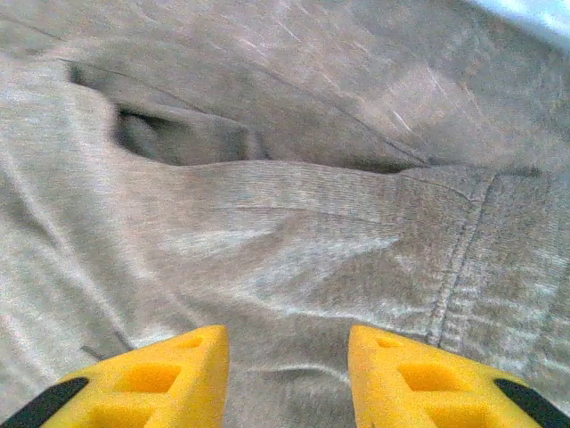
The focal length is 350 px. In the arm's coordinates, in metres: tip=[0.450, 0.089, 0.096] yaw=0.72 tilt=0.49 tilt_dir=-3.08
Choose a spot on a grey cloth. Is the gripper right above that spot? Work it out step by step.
Grey cloth: at (171, 207)
Spot straight below the gripper: (344, 273)
Offset right in the image: about -0.083 m
Offset up in the image: about 0.025 m
Image right, in the arm's axes = (cos(yaw), sin(yaw)) = (cos(0.72), sin(0.72)) = (0.752, 0.659)
Image up, in the arm's axes = (-sin(yaw), cos(yaw)) = (-0.659, 0.752)
Move = offset right * image right + offset up * image up = -0.083 * (0.752, 0.659) + 0.025 * (-0.659, 0.752) = (-0.079, -0.036) m
Target = tip + move = (0.450, 0.089) + (-0.079, -0.036) = (0.371, 0.053) m
Distance to move = sqrt((-0.079)^2 + (-0.036)^2) = 0.087 m
Lined up (within 0.02 m)? 0.087 >= 0.02, so no
